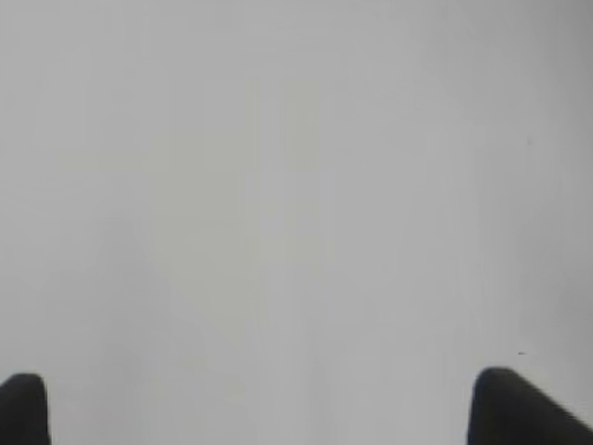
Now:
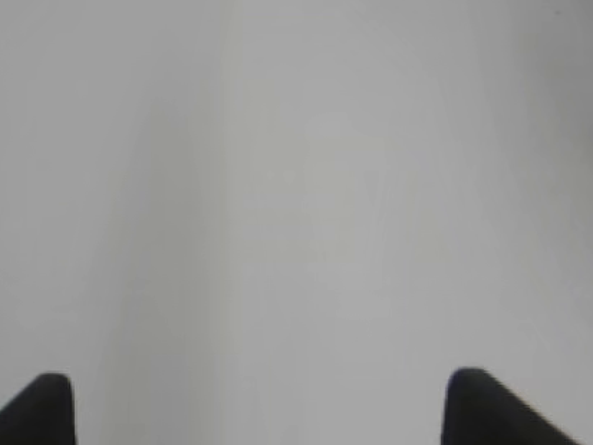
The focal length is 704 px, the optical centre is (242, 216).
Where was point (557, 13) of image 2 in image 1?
[515, 163]
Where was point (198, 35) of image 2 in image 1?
[73, 226]
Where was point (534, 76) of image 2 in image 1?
[493, 251]
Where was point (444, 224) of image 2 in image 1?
out of view
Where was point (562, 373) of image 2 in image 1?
out of view
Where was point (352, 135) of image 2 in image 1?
[269, 350]
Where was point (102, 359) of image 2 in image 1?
out of view
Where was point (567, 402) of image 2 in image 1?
out of view
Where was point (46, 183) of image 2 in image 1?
out of view
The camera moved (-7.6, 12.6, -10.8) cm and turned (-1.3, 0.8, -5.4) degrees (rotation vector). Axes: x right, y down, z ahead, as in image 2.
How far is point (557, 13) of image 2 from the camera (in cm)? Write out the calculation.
Match in image 1: (515, 163)
Lens distortion: small
With the camera's turn undone = (515, 163) rotated by (1.3, -0.8, 5.4) degrees = (509, 173)
Disparity in y = 173 - 13 = 160 px
Pixels from centre = 173 - 216 = -43 px
Depth = (focal length * move down - pixels from centre * move ahead) / disparity = (704 * 12.6 - (-43) * (-10.8)) / 160 = (8870.4 - 464.4) / 160 = 8406 / 160 = 52.5 cm
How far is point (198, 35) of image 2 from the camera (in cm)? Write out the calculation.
Match in image 1: (73, 226)
Lens distortion: small
With the camera's turn undone = (73, 226) rotated by (1.3, -0.8, 5.4) degrees = (63, 194)
Disparity in y = 194 - 35 = 159 px
Pixels from centre = 194 - 216 = -22 px
Depth = (focal length * move down - pixels from centre * move ahead) / disparity = (704 * 12.6 - (-22) * (-10.8)) / 159 = (8870.4 - 237.6) / 159 = 8632.8 / 159 = 54.3 cm
